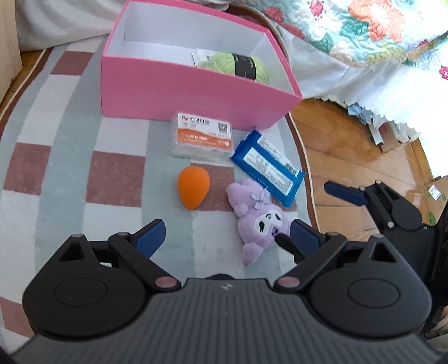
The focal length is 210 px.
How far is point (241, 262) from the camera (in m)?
0.26
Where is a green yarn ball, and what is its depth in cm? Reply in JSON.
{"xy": [221, 62], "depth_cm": 31.3}
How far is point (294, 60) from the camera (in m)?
0.42
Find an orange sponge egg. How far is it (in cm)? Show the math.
Position in the image: (193, 182)
Endpoints: (194, 166), (194, 209)
Size in the image = 209 - 166 = 43 px
Actual size ≈ 5.2 cm
Depth = focal length * actual size / size in the image = 210 * 5.2 / 43 = 25.4 cm
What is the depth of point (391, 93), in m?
0.47
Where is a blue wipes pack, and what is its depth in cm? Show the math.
Position in the image: (255, 156)
Endpoints: (240, 142), (296, 191)
Size in the image = sqrt((296 - 240)^2 + (191 - 142)^2) = 74 px
Actual size ≈ 12.4 cm
Depth = focal length * actual size / size in the image = 210 * 12.4 / 74 = 35.2 cm
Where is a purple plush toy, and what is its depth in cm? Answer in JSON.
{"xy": [262, 220], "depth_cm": 26.0}
